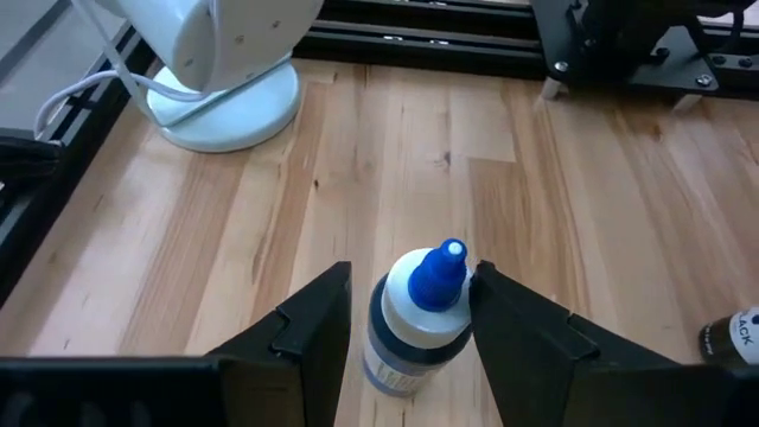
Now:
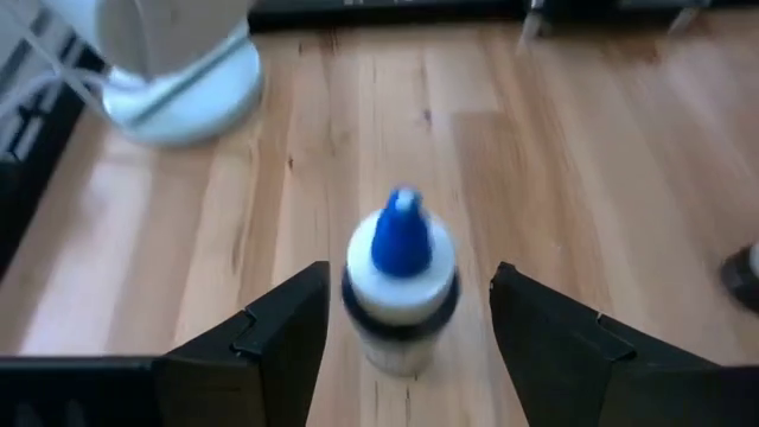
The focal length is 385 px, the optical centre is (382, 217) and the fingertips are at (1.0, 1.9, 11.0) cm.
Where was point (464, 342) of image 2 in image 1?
[459, 371]
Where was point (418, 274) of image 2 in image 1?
[444, 308]
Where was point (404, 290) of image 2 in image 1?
[431, 321]
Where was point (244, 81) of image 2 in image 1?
[282, 101]
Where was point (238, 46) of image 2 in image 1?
[279, 68]
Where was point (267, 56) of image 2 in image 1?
[304, 80]
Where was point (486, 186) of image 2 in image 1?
[495, 230]
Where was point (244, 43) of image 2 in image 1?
[285, 65]
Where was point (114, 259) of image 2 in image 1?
[140, 250]
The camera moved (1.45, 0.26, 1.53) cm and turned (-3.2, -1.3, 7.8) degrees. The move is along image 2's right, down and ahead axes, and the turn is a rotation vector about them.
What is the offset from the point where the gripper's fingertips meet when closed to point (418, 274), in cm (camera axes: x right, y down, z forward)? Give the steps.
In image 1: (444, 308)
Lens distortion: small
With the camera's turn undone = (444, 308) rotated by (3.2, 1.3, -7.8) degrees = (463, 276)
Parallax in x = 463 - 418 = 45 px
Pixels from centre = 463 - 382 = 81 px
Depth = (focal length * move right - pixels from centre * move ahead) / parallax = (385 * 1.45 - 81 * 1.53) / 45 = (558.25 - 123.93) / 45 = 434.32 / 45 = 9.7 cm
Right of the camera = (x - centre x) * depth / focal length = (418 - 382) * 9.7 / 385 = 0.9 cm
Down from the camera = (y - centre y) * depth / focal length = (274 - 217) * 9.7 / 385 = 1.4 cm
From the fingertips = (right, down, depth) - fingertips = (0.9, 1.4, 9.7) - (1.0, 1.9, 11.0) = (-0.1, -0.5, -1.3) cm
Would closing now pinch that exact spot? yes
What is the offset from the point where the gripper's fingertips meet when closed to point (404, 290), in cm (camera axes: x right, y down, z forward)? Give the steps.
In image 1: (431, 321)
Lens distortion: small
With the camera's turn undone = (431, 321) rotated by (3.2, 1.3, -7.8) degrees = (451, 291)
Parallax in x = 451 - 404 = 47 px
Pixels from centre = 451 - 382 = 69 px
Depth = (focal length * move right - pixels from centre * move ahead) / parallax = (385 * 1.45 - 69 * 1.53) / 47 = (558.25 - 105.57) / 47 = 452.68 / 47 = 9.6 cm
Right of the camera = (x - centre x) * depth / focal length = (404 - 382) * 9.6 / 385 = 0.5 cm
Down from the camera = (y - centre y) * depth / focal length = (290 - 217) * 9.6 / 385 = 1.8 cm
From the fingertips = (right, down, depth) - fingertips = (0.5, 1.8, 9.6) - (1.0, 1.9, 11.0) = (-0.5, -0.1, -1.4) cm
Would closing now pinch that exact spot? yes
